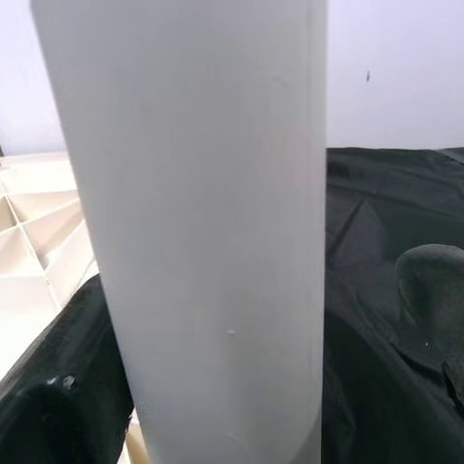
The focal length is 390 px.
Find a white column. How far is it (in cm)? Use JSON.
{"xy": [191, 99], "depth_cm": 4.7}
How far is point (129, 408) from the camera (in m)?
0.07
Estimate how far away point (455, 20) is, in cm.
45.1
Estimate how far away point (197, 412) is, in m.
0.06
